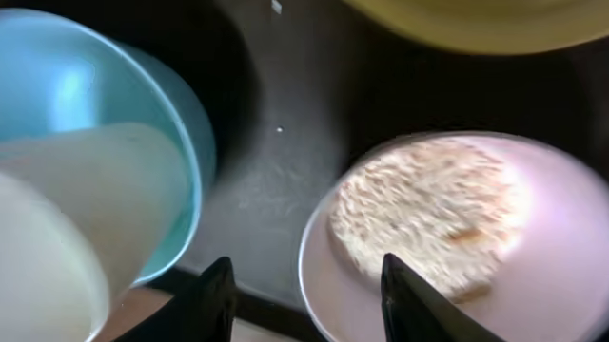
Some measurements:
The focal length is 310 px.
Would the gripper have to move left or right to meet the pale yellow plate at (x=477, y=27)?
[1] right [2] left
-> [1]
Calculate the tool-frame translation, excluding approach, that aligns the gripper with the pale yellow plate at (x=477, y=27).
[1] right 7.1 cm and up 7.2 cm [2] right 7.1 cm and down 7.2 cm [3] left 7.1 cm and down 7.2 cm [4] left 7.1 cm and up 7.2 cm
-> [1]
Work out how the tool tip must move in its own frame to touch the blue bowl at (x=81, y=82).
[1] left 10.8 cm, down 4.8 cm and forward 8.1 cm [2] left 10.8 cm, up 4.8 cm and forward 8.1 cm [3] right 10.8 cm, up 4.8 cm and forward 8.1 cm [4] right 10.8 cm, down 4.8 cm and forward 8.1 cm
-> [2]
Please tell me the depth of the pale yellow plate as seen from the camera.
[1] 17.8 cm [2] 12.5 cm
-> [2]
